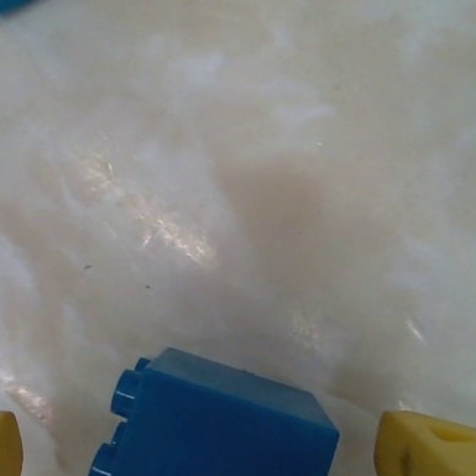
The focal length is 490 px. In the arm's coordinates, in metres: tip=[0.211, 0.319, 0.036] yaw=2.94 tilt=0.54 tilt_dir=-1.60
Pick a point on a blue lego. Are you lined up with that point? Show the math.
Blue lego: pixel (214, 463)
Spot straight below the gripper: (198, 436)
Error right in the picture ≈ 0.004 m
Error up in the picture ≈ -0.003 m
Picture right, in the arm's axes = (cos(yaw), sin(yaw)) = (cos(2.94), sin(2.94)) = (-0.980, 0.200)
Picture up, in the arm's axes = (-sin(yaw), cos(yaw)) = (-0.200, -0.980)
Move = error right × picture right + error up × picture up = 0.004 × (-0.980, 0.200) + (-0.003) × (-0.200, -0.980) = (-0.003, 0.004) m
Goal = tip + move = (0.211, 0.319) + (-0.003, 0.004) = (0.208, 0.323) m
Length of the move = √((-0.003)² + 0.004²) = 0.005 m
Lined up (within 0.02 m)? 0.005 < 0.02, so yes
